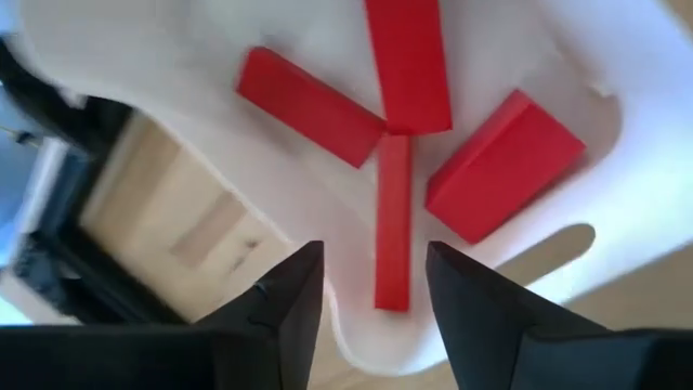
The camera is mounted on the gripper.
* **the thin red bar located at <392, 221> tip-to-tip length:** 8 centimeters
